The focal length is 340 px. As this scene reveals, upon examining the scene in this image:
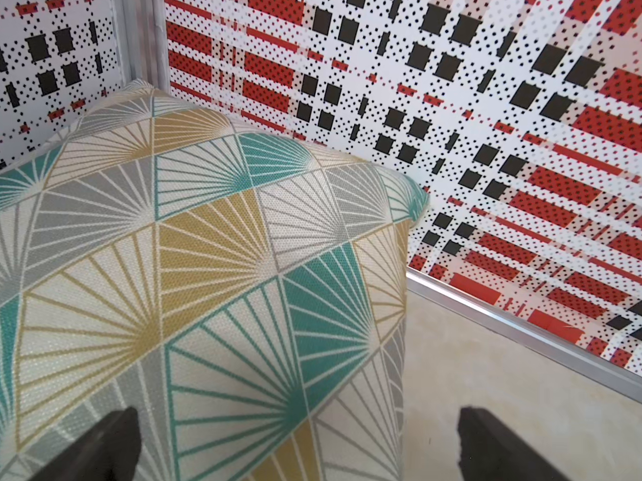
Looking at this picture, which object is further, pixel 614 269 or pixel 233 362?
pixel 614 269

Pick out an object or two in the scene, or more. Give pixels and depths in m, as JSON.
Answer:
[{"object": "pillow", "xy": [170, 275], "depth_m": 0.189}]

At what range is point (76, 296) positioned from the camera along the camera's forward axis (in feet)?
0.57

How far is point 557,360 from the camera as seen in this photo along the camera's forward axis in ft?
1.55

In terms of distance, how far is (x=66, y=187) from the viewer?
8.53 inches

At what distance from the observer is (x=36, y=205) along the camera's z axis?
204 millimetres

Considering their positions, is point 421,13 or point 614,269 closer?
point 421,13

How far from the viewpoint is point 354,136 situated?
445mm

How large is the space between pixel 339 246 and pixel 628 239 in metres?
0.37

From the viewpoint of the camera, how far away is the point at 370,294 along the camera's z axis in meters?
0.25

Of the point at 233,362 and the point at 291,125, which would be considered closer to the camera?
the point at 233,362

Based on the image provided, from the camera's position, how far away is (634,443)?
409mm

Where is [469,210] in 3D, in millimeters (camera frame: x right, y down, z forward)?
(188, -37, 458)

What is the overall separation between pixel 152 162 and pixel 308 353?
17.3 centimetres

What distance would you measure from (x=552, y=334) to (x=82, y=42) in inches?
27.85

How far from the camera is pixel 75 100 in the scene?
391 mm

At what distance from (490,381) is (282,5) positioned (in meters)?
0.46

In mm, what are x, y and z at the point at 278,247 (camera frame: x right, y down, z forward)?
(-29, 4, 227)
